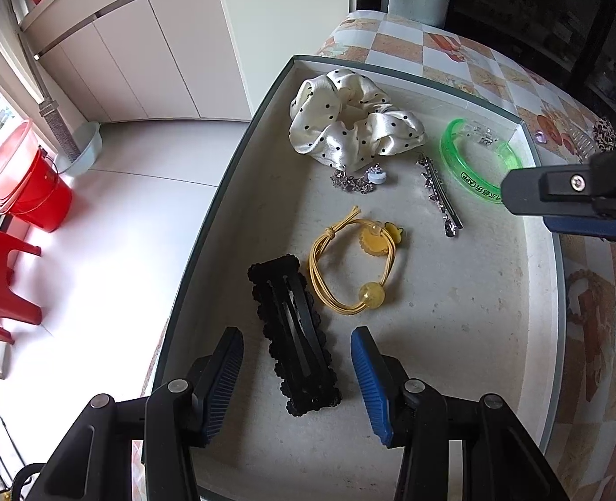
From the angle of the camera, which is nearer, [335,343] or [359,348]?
[359,348]

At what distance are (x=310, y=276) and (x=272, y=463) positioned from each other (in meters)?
0.10

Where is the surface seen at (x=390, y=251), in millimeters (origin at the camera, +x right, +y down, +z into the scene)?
(44, 0, 144)

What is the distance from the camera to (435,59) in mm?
252

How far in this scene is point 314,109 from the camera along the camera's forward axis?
142mm

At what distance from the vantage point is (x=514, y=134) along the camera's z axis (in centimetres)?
17.8

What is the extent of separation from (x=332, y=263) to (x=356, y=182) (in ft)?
0.18

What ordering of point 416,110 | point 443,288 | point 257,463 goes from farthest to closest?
1. point 416,110
2. point 443,288
3. point 257,463

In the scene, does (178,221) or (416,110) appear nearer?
(416,110)

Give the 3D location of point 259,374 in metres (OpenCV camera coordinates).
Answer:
(-0.025, 0.063, 0.128)

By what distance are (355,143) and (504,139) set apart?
154 mm

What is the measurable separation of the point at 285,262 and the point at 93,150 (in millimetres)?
1383

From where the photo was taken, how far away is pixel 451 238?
0.15m

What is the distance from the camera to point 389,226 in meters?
0.15

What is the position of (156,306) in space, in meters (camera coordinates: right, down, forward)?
(-0.463, 0.169, 0.734)

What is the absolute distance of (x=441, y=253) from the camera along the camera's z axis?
15.1 cm

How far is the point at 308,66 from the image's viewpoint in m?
0.19

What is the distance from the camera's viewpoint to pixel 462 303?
0.460ft

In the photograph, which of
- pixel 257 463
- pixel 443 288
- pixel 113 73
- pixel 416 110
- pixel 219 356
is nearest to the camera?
pixel 219 356

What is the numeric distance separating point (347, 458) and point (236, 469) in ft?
0.20

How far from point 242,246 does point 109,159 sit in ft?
4.24

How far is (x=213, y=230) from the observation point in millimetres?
132
